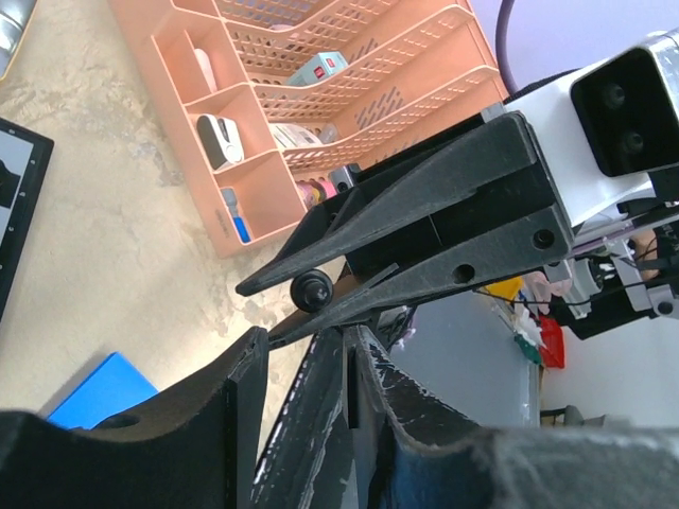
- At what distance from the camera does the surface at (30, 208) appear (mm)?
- roughly 353 mm
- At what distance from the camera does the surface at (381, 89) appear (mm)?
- roughly 678 mm
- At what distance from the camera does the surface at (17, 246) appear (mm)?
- roughly 336 mm
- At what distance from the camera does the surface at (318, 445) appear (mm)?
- roughly 496 mm
